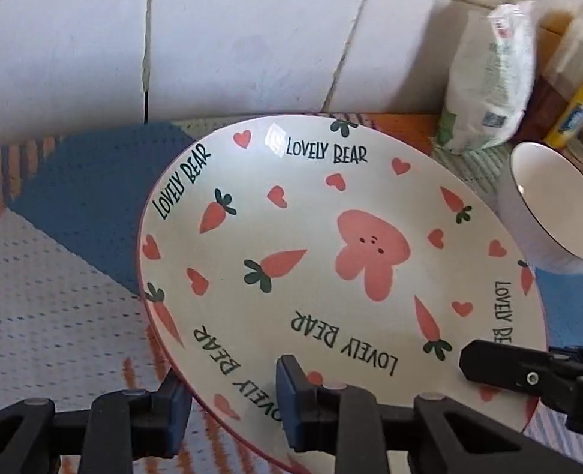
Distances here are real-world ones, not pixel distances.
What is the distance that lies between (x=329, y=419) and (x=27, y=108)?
25.0 centimetres

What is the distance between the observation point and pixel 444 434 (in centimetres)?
7.9

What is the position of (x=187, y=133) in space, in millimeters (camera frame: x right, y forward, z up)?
(-72, 309, 74)

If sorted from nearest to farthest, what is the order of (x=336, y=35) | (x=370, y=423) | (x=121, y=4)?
(x=370, y=423)
(x=121, y=4)
(x=336, y=35)

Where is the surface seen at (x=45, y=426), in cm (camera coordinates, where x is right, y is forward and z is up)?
(-4.9, 7.6, -3.8)

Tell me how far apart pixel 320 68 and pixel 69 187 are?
194 millimetres

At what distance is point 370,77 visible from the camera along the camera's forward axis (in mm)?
341

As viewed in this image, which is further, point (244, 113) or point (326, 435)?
point (244, 113)

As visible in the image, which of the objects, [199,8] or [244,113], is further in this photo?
[244,113]

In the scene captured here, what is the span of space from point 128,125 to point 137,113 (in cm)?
1.2

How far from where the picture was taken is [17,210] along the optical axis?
9.97 inches

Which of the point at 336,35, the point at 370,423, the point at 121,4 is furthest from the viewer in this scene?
the point at 336,35

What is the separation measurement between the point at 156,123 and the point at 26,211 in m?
0.107

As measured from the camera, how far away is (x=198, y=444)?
0.209 meters

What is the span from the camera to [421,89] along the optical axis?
372mm

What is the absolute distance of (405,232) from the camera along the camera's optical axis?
23.0 cm

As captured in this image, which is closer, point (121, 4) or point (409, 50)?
point (121, 4)

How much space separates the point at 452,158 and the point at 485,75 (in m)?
0.083

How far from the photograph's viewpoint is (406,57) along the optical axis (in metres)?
0.332

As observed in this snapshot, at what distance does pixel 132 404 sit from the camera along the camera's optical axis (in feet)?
0.299

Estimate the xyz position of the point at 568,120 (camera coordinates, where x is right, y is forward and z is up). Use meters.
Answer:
(0.266, 0.360, 0.115)

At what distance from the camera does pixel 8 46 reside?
7.72 inches

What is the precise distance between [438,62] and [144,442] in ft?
1.175
